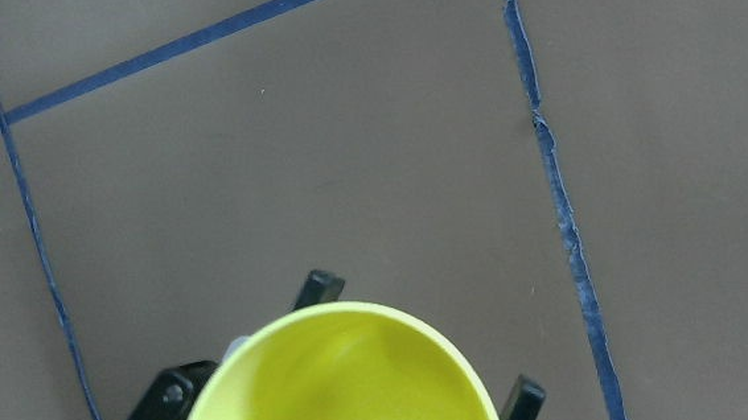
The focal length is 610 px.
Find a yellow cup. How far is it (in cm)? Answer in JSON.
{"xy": [348, 403], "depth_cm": 20.0}
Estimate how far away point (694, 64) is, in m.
0.307
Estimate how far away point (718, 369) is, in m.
0.325
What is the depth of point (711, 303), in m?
0.321
